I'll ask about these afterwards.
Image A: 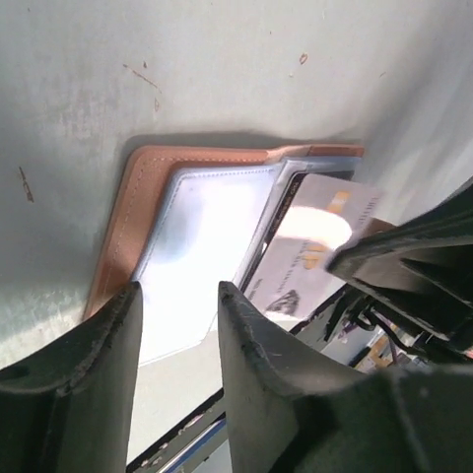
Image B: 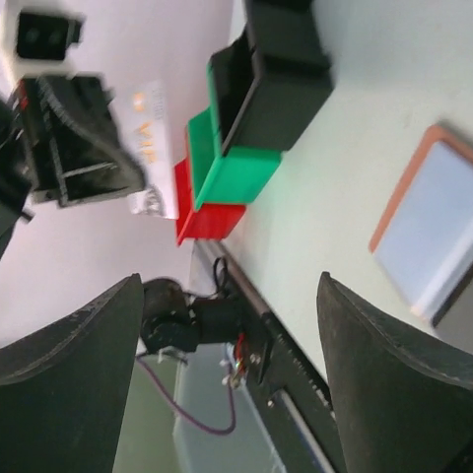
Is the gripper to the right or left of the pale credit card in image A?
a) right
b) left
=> b)
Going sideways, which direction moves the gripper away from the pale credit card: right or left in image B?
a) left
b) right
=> b)
